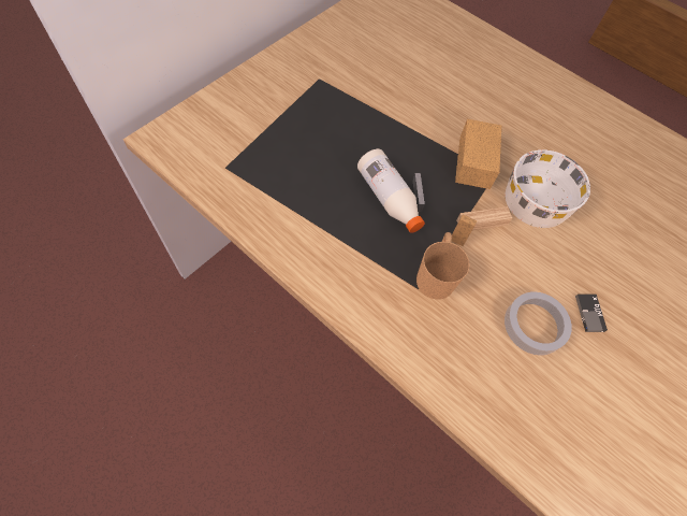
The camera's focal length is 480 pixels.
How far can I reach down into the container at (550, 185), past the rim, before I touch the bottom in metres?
0.061

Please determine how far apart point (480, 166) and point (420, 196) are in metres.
0.123

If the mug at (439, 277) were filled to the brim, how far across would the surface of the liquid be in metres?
0.070

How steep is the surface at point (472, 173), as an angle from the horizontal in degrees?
89

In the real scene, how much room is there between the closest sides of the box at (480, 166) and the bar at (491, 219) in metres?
0.056

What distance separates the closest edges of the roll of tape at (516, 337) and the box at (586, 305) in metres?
0.033

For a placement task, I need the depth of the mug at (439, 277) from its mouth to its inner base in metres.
0.065

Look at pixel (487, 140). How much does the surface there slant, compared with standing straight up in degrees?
90

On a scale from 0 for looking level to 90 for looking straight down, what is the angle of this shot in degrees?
62

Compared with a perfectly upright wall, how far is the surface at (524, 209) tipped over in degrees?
6

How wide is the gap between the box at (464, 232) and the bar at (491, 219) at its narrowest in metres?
0.015

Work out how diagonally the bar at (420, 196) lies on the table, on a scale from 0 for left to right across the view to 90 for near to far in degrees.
88

